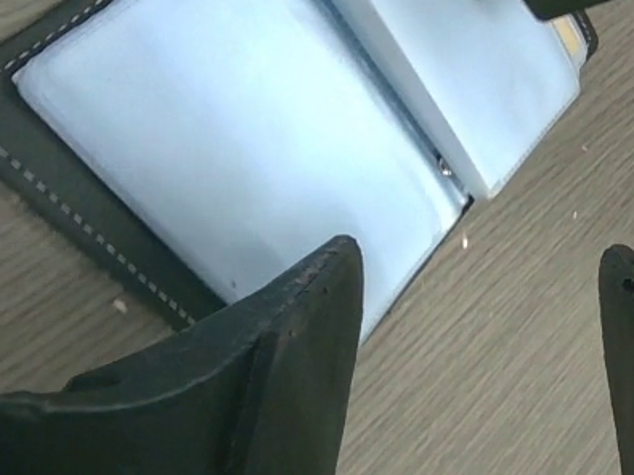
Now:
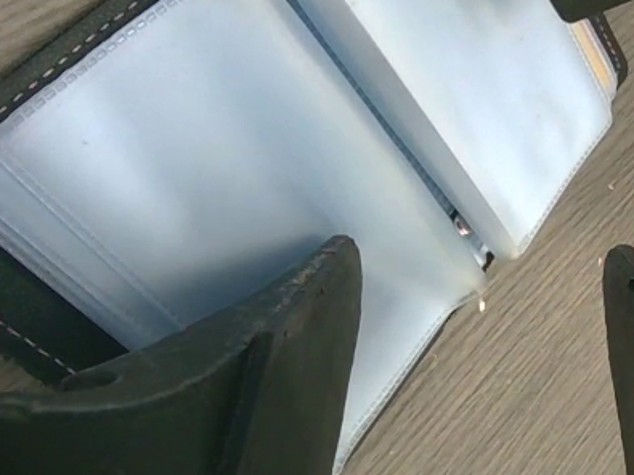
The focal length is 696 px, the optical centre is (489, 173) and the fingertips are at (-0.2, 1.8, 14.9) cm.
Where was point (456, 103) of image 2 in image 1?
[440, 60]
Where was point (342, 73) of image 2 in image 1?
[341, 25]
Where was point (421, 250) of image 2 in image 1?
[409, 186]
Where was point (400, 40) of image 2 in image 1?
out of view
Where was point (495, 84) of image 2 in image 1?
[474, 46]
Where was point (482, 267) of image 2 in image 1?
[463, 206]
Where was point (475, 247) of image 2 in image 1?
[458, 188]
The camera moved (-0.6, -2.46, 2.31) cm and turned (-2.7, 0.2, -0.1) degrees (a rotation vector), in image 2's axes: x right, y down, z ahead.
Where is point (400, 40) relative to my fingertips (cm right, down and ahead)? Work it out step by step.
Same point in image 1: out of view, so can't triangulate
Depth by eye ≈ 14.8 cm
Right of the camera = (x - centre x) × depth / focal length = (400 - 489) × 14.8 / 696 = -1.9 cm
Down from the camera = (y - centre y) × depth / focal length = (40 - 173) × 14.8 / 696 = -2.8 cm
Offset = (right, down, depth) - fingertips = (-1.9, -2.8, 14.8) - (-0.2, 1.8, 14.9) = (-1.7, -4.6, -0.1) cm
Between the fingers? no
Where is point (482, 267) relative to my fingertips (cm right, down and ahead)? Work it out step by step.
Same point in image 1: (463, 206)
Lens distortion: small
Without the rotation = (463, 206) rotated by (2.7, -0.2, 0.1) degrees = (461, 173)
Shift in y = 173 - 267 = -94 px
Pixels from centre = 173 - 173 = 0 px
Depth = (focal length × move down - pixels from centre × move ahead) / shift = (696 × (-2.46) - 0 × 2.31) / (-94) = (-1712.16 - 0) / (-94) = -1712.16 / (-94) = 18.2 cm
Right of the camera = (x - centre x) × depth / focal length = (482 - 489) × 18.2 / 696 = -0.2 cm
Down from the camera = (y - centre y) × depth / focal length = (267 - 173) × 18.2 / 696 = 2.5 cm
Offset = (right, down, depth) - fingertips = (-0.2, 2.5, 18.2) - (-0.2, 1.8, 14.9) = (0.0, 0.7, 3.3) cm
Between the fingers? no
